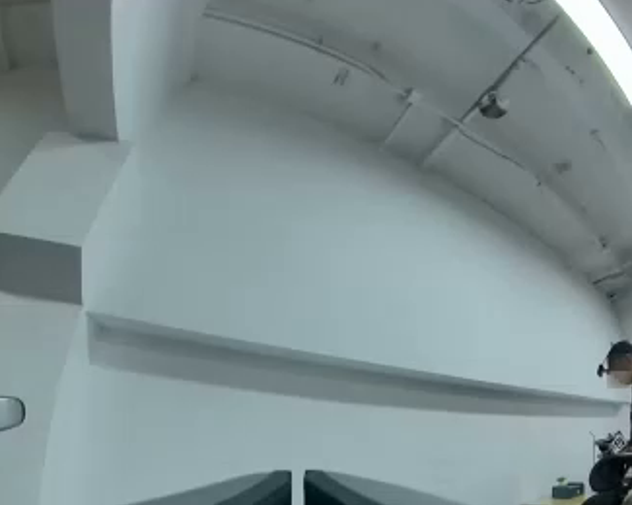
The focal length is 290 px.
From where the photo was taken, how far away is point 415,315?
1.410 meters

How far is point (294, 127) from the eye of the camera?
1874mm

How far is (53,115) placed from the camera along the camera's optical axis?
1.009 m

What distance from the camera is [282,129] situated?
1.811m

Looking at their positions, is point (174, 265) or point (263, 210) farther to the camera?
point (263, 210)

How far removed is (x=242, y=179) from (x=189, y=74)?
38.07 inches

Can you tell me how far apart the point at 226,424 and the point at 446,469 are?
114.0 centimetres

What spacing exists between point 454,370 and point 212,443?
118.3 cm

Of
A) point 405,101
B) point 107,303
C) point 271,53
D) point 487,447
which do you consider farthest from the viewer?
point 405,101

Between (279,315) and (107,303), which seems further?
(279,315)

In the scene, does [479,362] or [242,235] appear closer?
[242,235]

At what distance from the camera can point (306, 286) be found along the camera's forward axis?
123.7 centimetres

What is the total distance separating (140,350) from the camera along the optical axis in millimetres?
966

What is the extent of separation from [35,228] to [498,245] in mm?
2783

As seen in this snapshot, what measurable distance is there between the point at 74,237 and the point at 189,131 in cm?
93.5

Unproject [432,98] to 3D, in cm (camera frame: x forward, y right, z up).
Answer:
(197.7, 80.6, 110.1)

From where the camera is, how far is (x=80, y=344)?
0.786 meters

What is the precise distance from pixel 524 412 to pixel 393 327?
1.345 metres

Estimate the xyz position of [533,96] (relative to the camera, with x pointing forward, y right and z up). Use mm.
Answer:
(1913, 1608, 1242)

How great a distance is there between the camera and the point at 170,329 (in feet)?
3.065

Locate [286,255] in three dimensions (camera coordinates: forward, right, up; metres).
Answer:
(1.287, -0.126, -0.011)

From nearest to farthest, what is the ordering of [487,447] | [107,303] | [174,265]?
[107,303] < [174,265] < [487,447]

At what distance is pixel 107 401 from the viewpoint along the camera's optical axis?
81.5cm
